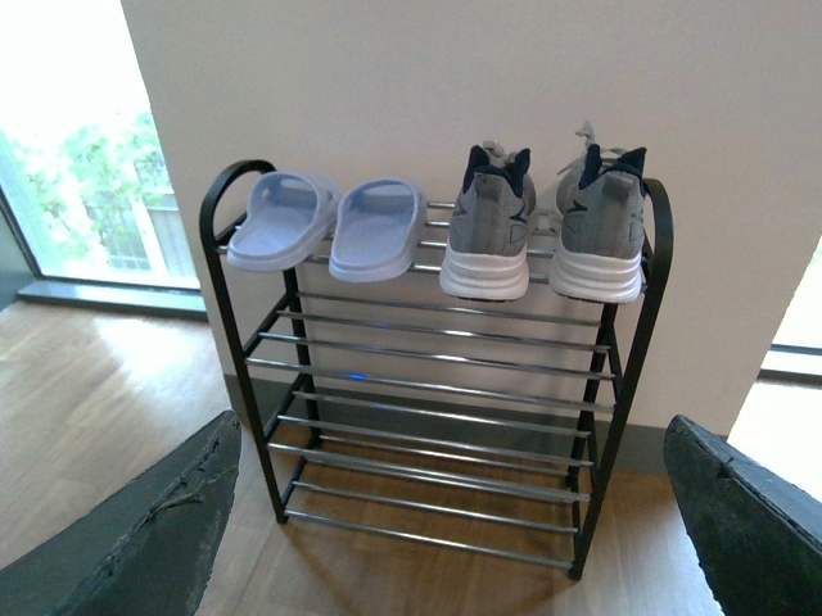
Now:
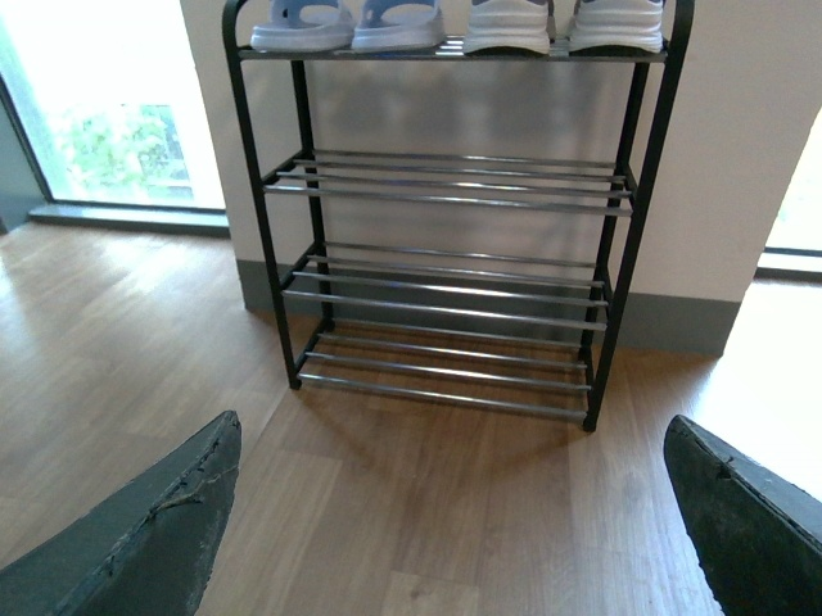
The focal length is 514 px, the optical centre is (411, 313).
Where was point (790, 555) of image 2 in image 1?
on the gripper
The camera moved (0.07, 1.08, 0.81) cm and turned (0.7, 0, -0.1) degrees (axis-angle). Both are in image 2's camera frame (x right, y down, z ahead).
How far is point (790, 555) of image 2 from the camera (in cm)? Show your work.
In image 1: it moves with the camera, so can't triangulate
Depth ≈ 7.0 cm
